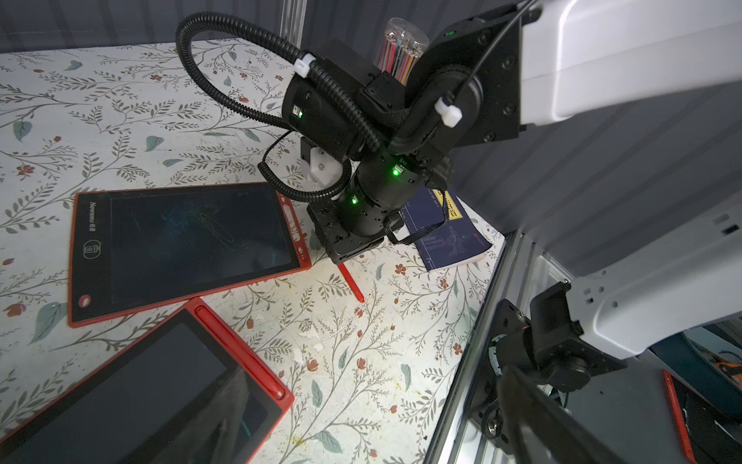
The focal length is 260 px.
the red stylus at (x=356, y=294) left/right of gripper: Left
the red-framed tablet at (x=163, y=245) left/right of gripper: Left
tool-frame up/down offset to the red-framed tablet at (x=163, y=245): 5.6 cm down
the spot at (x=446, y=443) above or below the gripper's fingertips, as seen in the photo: Below
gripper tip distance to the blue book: 38.5 cm
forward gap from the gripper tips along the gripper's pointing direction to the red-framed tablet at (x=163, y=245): 18.9 cm
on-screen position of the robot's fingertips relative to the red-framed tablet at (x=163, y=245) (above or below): Below
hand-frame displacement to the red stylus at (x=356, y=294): 1.8 cm left / 13.4 cm down / 20.6 cm forward
